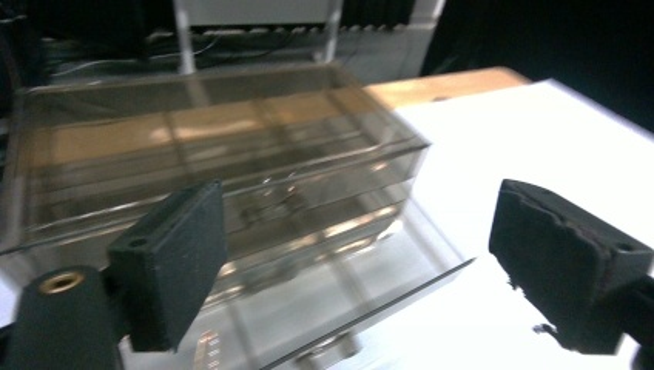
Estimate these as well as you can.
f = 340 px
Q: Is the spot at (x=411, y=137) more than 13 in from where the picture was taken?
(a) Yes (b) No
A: (b)
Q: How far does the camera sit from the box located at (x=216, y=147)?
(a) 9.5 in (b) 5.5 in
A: (a)
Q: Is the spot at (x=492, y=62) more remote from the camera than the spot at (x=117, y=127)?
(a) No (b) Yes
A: (b)
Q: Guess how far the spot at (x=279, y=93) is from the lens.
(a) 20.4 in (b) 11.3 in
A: (b)
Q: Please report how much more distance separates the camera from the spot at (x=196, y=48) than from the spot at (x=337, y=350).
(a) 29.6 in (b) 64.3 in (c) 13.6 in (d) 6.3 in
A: (b)
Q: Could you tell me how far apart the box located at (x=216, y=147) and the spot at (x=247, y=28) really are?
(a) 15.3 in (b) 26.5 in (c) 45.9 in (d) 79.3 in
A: (d)
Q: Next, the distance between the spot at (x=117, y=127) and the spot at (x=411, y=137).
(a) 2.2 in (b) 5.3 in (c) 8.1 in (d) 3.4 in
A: (c)
